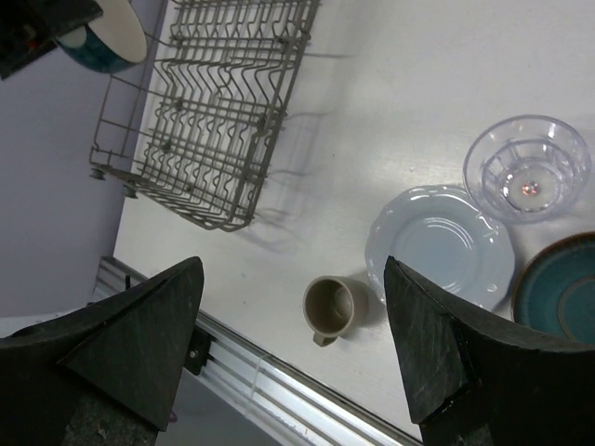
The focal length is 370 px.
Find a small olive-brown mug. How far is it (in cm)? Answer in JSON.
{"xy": [336, 301], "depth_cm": 44.8}
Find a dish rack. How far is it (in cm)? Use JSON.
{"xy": [221, 72], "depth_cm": 62.9}
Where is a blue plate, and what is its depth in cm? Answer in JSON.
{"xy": [554, 296], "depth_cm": 32.0}
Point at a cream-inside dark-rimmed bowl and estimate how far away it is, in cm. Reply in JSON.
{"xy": [108, 45], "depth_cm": 38.2}
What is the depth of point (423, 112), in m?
0.414
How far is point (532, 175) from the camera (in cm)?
34.4
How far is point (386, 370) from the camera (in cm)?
40.9
